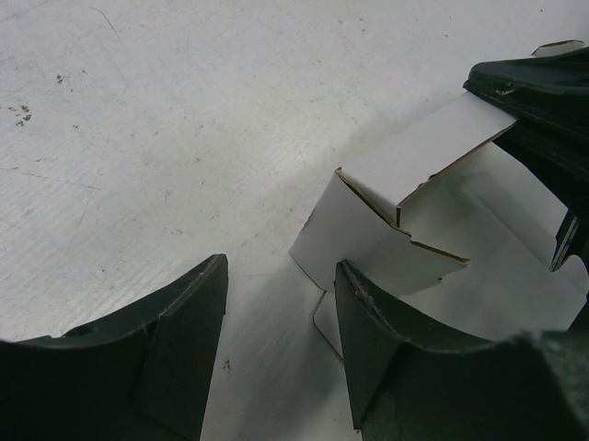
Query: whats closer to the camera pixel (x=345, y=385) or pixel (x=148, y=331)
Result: Pixel (x=148, y=331)
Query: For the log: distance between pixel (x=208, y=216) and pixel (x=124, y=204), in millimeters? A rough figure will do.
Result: About 39 mm
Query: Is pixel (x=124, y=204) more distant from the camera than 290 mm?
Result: No
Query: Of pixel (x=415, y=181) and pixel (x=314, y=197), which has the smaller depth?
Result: Pixel (x=415, y=181)
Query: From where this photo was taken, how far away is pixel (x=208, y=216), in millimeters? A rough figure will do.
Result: About 179 mm
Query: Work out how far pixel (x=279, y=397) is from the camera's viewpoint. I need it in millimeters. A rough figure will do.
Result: About 162 mm
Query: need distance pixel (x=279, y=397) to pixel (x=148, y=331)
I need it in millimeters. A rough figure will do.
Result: About 105 mm
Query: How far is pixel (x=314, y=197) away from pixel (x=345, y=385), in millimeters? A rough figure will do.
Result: About 96 mm
